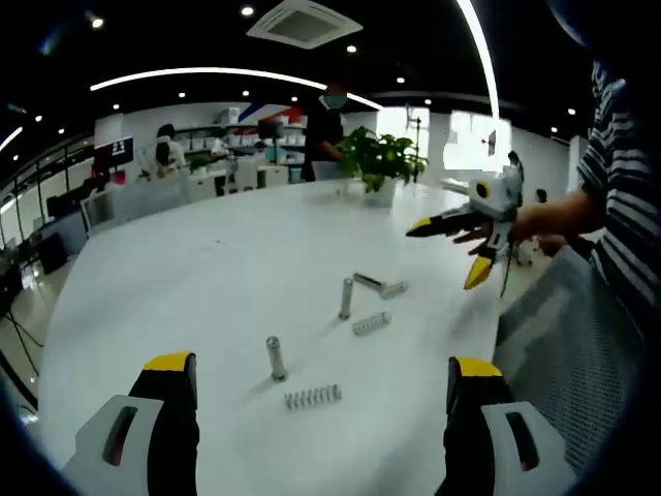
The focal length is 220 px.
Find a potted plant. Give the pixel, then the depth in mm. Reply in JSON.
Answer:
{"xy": [381, 157], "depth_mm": 783}

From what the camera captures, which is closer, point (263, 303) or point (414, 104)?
point (263, 303)

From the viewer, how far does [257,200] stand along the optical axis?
91.4cm

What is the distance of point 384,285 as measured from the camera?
343mm

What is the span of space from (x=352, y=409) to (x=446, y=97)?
211.72 inches

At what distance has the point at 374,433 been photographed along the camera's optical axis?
0.142 m

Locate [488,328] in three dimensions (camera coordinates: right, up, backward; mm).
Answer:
(239, -107, -250)

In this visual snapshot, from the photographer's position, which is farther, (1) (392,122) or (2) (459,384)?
(1) (392,122)

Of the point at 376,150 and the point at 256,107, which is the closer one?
the point at 376,150

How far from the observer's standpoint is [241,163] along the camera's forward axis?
2552mm

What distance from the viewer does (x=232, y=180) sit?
2606mm

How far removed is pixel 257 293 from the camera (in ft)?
1.070

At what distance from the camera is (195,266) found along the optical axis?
0.392 metres

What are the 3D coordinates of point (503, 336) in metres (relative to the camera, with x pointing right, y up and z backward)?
(0.292, -0.132, -0.258)

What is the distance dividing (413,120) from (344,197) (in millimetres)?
1856

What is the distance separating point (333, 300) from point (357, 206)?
0.611m

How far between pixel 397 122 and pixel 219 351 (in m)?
5.937

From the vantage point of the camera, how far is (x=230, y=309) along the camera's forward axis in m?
0.287
